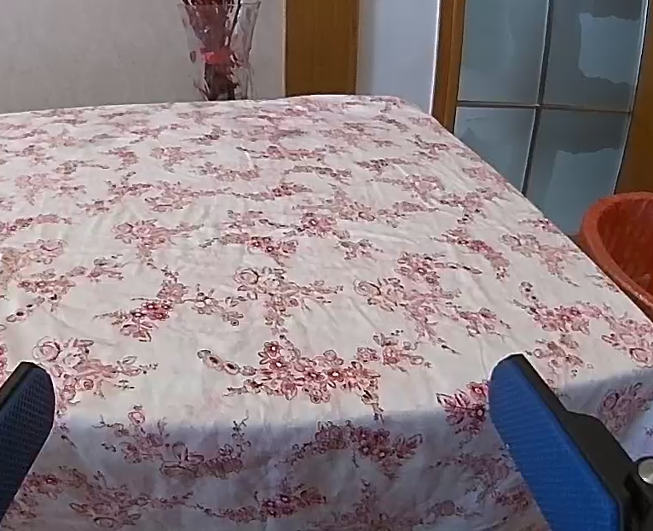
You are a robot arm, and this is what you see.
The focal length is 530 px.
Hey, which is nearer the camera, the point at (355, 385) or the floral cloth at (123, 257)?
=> point at (355, 385)
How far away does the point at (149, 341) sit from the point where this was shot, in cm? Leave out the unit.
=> 28.2
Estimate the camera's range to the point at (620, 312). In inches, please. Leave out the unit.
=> 12.9
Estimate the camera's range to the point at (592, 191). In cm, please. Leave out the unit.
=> 186.3
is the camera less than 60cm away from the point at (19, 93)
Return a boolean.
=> false
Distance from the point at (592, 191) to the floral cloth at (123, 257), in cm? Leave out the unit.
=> 194.0
